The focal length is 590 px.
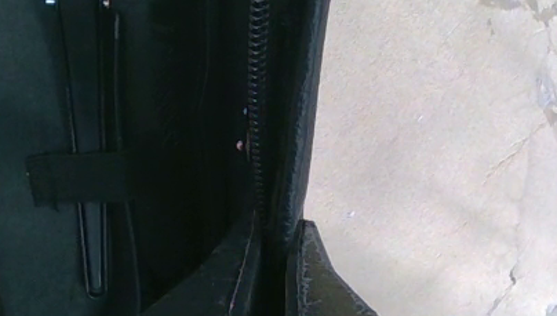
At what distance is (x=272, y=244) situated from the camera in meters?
0.13

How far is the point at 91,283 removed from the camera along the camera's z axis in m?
0.19

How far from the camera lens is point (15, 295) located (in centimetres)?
19.0

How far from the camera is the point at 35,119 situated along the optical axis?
178 millimetres

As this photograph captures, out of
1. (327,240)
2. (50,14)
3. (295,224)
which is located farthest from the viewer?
(327,240)

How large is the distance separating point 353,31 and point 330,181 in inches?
2.58

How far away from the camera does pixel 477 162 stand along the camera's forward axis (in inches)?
12.41

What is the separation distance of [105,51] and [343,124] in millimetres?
114

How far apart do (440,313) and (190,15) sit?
23.3cm

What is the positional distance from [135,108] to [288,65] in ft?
0.22

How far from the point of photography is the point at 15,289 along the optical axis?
0.621 ft

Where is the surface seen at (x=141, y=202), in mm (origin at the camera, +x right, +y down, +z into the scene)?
(-42, 14, 189)

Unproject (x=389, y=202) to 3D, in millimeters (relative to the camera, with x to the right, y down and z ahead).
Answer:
(54, 21, 285)

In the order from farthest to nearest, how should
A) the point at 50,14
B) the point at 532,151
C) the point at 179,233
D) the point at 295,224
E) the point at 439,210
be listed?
the point at 532,151
the point at 439,210
the point at 179,233
the point at 50,14
the point at 295,224

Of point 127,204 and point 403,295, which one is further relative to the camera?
point 403,295

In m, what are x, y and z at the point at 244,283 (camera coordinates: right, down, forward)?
(-0.005, 0.021, 0.100)

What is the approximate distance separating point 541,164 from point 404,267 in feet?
0.39

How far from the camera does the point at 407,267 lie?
1.000ft

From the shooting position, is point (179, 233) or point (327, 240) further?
point (327, 240)

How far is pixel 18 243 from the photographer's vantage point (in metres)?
0.18

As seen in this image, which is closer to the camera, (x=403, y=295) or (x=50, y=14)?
(x=50, y=14)

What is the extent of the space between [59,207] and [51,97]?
0.03 metres

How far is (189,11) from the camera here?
0.591 ft
